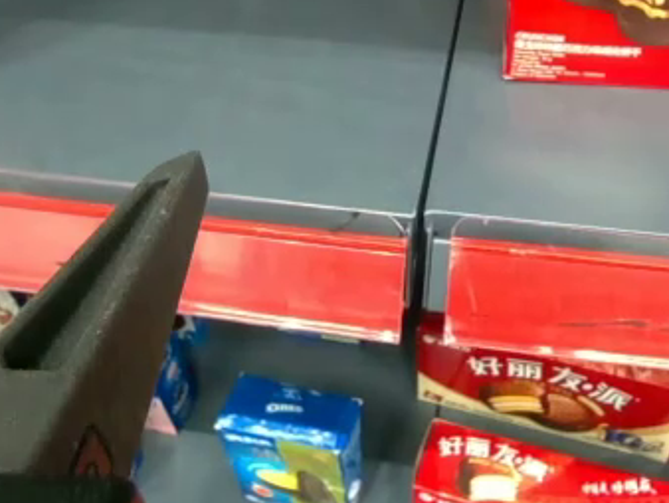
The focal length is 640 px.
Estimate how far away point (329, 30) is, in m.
0.348
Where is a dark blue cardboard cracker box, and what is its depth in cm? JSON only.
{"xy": [289, 426], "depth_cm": 48.9}
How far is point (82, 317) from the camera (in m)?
0.084
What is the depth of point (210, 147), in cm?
27.3
